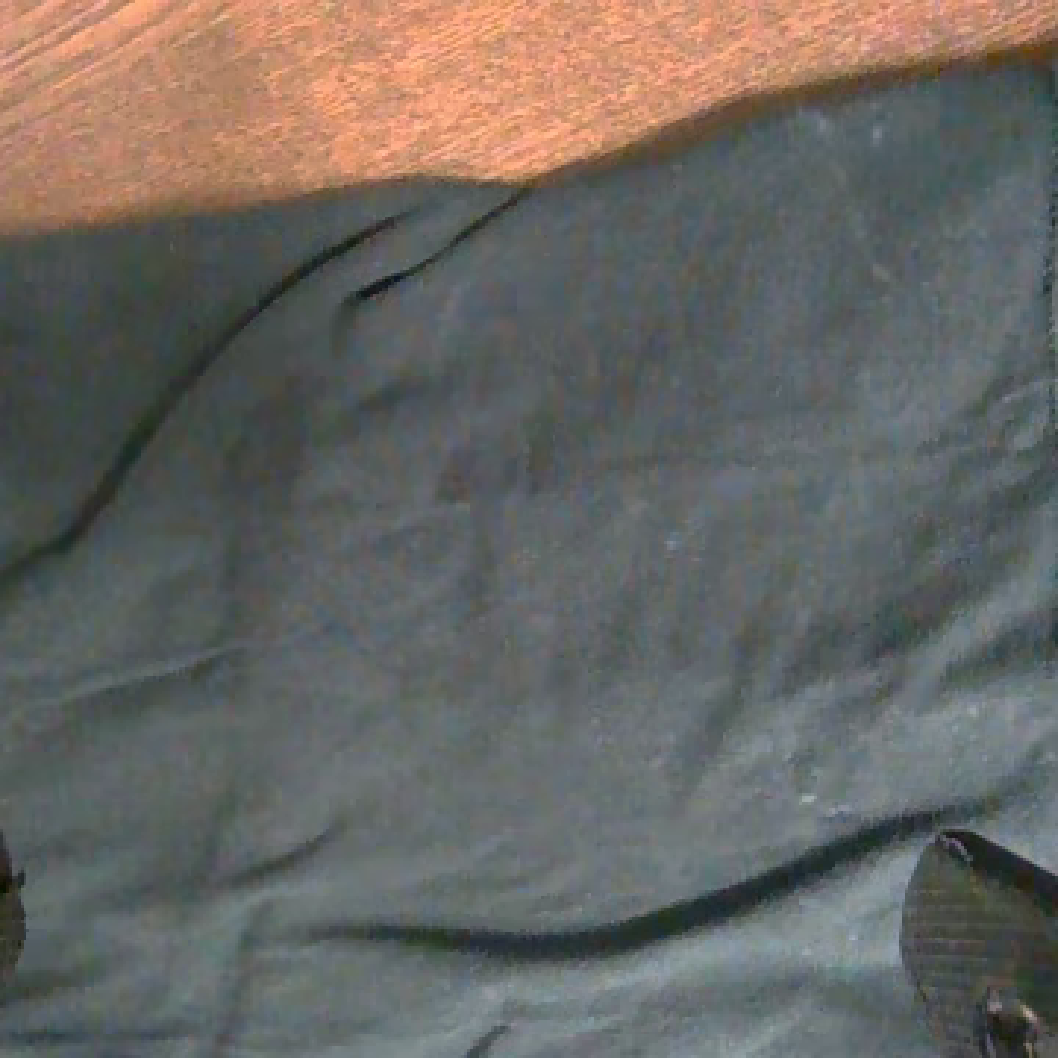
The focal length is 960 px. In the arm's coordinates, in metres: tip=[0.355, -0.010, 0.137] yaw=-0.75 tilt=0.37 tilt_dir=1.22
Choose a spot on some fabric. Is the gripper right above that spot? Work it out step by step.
Fabric: at (474, 562)
Spot straight below the gripper: (551, 612)
Offset right in the image ≈ -0.020 m
Offset up in the image ≈ 0.013 m
Image right, in the arm's axes = (cos(yaw), sin(yaw)) = (cos(-0.75), sin(-0.75)) = (0.732, -0.682)
Image up, in the arm's axes = (-sin(yaw), cos(yaw)) = (0.682, 0.732)
Move = offset right · image right + offset up · image up = -0.020 · (0.732, -0.682) + 0.013 · (0.682, 0.732) = (-0.006, 0.023) m
Target = tip + move = (0.355, -0.010) + (-0.006, 0.023) = (0.349, 0.013) m
Distance to move = √((-0.006)² + 0.023²) = 0.024 m
Lined up (within 0.02 m)? 0.024 ≥ 0.02, so no
